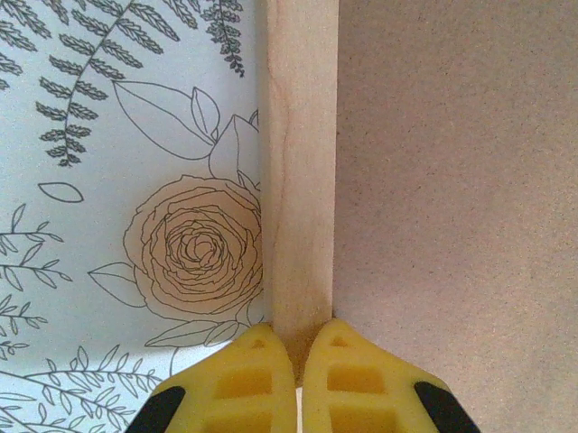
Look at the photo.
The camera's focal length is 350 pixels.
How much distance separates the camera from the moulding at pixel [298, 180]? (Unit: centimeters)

Approx. 8 cm.

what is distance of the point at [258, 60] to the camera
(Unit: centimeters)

Approx. 8 cm.

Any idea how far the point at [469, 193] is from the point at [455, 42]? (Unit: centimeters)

Approx. 4 cm.

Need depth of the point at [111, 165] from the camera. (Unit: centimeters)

Approx. 8 cm.

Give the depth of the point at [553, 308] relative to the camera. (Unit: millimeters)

Approx. 127 mm.

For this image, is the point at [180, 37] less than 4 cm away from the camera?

No.

